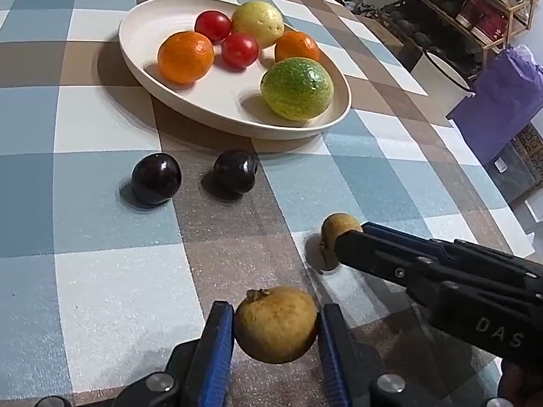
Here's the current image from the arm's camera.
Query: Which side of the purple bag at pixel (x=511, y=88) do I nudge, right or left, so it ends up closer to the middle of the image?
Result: Right
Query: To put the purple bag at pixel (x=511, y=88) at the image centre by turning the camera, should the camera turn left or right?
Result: Right
